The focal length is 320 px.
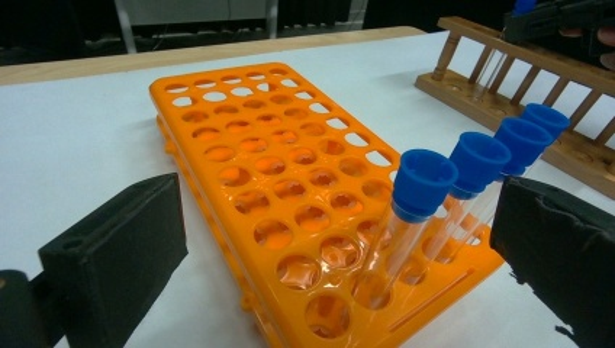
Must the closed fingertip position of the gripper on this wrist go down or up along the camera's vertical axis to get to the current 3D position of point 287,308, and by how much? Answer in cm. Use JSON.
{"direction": "down", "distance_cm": 4.5}

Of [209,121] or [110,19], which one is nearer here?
[209,121]

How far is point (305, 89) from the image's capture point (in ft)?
0.871

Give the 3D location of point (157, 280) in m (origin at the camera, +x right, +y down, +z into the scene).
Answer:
(-0.035, 0.025, 0.073)

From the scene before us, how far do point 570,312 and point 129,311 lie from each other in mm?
90

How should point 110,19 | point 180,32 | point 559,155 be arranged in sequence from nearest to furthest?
point 559,155 < point 110,19 < point 180,32

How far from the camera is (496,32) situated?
33.6 cm

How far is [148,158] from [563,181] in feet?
1.217

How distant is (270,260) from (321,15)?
268.5 centimetres

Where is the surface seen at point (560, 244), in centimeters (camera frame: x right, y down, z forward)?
(5.3, 1.5, 6.6)

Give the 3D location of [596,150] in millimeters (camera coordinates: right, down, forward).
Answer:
(295, -25, 319)

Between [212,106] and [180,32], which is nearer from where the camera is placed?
[212,106]

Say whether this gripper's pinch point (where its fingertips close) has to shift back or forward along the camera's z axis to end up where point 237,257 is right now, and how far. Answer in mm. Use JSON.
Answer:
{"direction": "forward", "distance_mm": 31}

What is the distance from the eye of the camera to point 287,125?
0.220m

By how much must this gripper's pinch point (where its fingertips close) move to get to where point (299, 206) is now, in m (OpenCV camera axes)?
(-0.014, 0.009, 0.051)

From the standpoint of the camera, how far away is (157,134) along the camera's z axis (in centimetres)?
27.3

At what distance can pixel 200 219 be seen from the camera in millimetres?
211

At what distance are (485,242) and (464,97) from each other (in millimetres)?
264

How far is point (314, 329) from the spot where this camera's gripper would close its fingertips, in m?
0.054

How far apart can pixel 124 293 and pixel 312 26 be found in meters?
2.717

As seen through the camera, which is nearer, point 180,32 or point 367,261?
point 367,261

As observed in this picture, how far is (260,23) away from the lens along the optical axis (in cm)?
220.0

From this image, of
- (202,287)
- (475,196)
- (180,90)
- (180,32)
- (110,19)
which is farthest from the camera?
(180,32)

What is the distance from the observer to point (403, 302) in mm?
131

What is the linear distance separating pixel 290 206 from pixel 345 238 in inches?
1.29

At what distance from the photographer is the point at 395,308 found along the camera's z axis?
0.128m

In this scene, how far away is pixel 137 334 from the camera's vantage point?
15.4cm
